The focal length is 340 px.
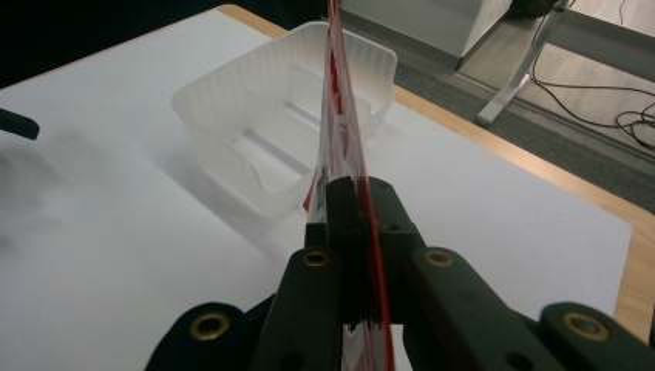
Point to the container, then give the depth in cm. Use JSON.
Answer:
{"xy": [232, 108], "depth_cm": 39.0}

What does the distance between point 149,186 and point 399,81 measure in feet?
4.801

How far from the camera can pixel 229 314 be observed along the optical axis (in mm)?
60

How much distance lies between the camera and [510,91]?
1.549m

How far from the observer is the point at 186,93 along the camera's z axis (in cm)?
32.6

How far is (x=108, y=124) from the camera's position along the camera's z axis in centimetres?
41.7

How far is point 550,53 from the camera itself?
185.6 centimetres

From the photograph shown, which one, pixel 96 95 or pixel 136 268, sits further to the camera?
pixel 96 95

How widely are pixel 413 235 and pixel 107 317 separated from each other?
0.306m

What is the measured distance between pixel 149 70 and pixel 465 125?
0.472 meters

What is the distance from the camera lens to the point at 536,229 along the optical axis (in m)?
0.362

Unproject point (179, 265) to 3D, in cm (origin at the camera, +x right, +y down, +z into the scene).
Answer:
(-13.7, 7.5, 31.3)

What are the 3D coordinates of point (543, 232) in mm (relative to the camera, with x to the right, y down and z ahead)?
(233, 51, 361)

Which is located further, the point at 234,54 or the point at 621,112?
the point at 621,112

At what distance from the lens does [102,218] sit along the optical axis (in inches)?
13.27

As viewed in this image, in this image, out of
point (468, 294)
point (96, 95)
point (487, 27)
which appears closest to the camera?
point (468, 294)

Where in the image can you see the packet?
(340, 93)

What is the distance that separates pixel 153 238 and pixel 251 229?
0.094 metres

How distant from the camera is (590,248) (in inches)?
13.86
